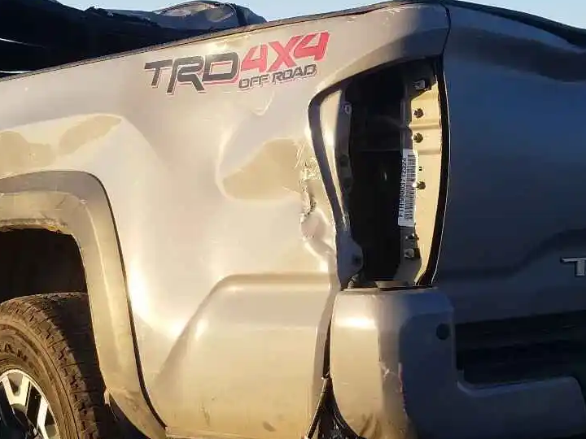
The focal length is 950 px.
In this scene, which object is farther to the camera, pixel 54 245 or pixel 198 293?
pixel 54 245

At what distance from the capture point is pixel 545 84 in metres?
2.20

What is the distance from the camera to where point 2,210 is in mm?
2873

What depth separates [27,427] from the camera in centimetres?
280

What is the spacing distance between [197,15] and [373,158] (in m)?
3.28

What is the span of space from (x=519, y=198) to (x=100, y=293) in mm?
1092

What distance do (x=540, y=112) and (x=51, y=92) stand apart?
144 cm

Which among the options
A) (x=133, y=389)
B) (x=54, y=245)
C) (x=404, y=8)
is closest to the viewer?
(x=404, y=8)

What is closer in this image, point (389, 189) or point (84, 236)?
point (389, 189)

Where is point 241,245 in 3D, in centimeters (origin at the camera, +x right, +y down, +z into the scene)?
(-12, 6, 215)

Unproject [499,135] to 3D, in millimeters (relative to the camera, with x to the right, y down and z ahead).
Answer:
(443, -180, 2065)

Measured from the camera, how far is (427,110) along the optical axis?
6.56 ft

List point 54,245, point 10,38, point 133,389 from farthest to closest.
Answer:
point 10,38 → point 54,245 → point 133,389

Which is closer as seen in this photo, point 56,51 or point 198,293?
point 198,293

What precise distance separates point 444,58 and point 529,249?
0.49 meters

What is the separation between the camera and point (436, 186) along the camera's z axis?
6.49 ft

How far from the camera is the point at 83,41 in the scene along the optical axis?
14.9ft

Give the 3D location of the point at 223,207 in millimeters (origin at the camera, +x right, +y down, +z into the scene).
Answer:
(-163, -27, 2205)

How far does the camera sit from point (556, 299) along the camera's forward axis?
2237 millimetres

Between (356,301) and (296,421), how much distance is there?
0.32 metres

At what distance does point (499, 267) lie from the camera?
211 centimetres

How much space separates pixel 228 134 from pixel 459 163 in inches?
21.8

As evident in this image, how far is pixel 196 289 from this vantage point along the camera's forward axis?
7.30 feet
